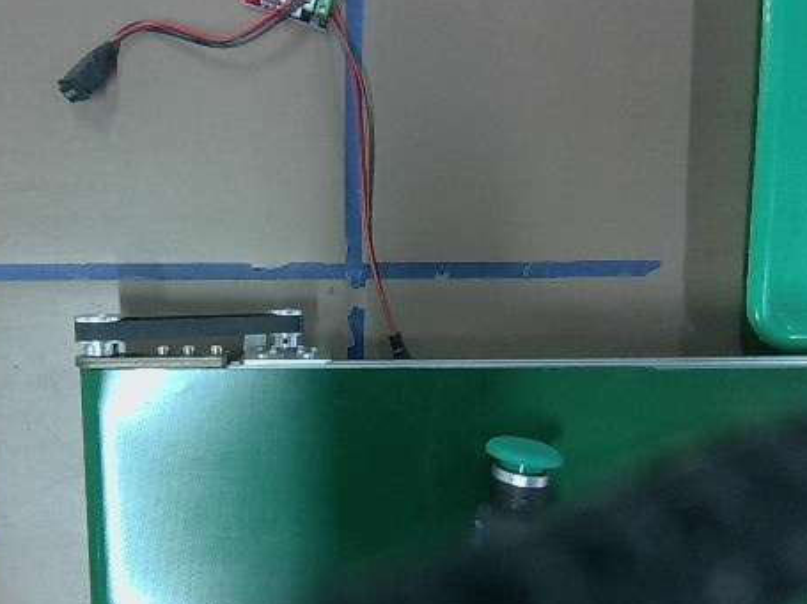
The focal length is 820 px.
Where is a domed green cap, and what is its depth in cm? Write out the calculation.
Position in the image: (522, 456)
Opposite edges: (492, 455), (561, 455)
Size in pixels = 561 − 492 = 69 px
Real size ≈ 3.6 cm
Depth = focal length × real size ÷ size in pixels = 820 × 3.6 ÷ 69 = 42.8 cm
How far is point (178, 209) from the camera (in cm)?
49.4
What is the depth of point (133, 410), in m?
0.436
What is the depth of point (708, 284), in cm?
50.1
